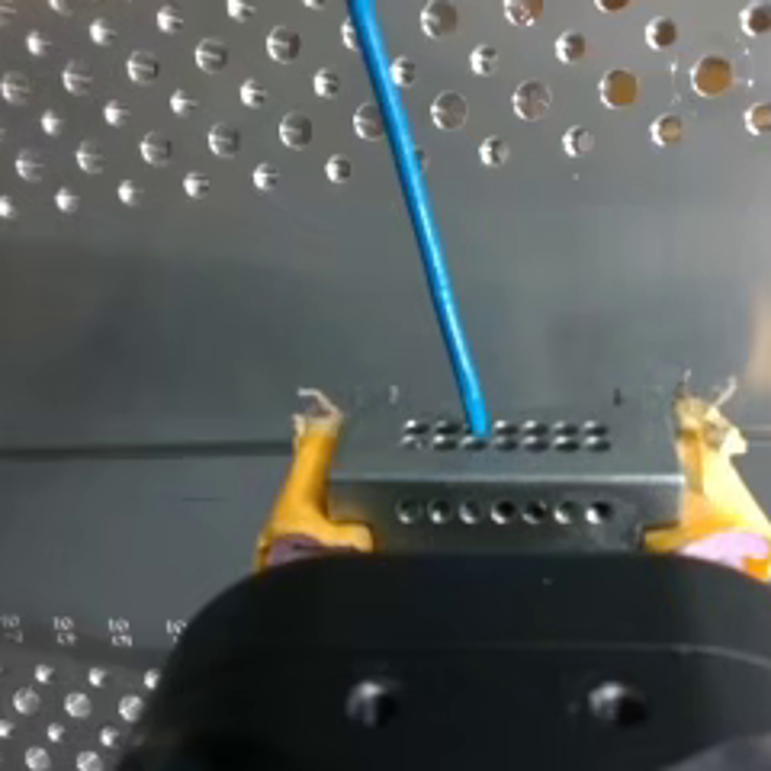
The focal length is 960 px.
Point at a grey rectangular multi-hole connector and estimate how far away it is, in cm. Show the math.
Position in the image: (567, 483)
Edge pixels: (331, 483), (681, 475)
Apparent span = √((681 - 331)² + (483 - 475)²) = 350 px
Real span ≈ 4.3 cm
Depth = focal length · real span / apparent span = 960 · 4.3 / 350 = 11.8 cm
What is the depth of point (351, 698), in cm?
7.3
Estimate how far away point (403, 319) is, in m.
0.241
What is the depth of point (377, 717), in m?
0.075
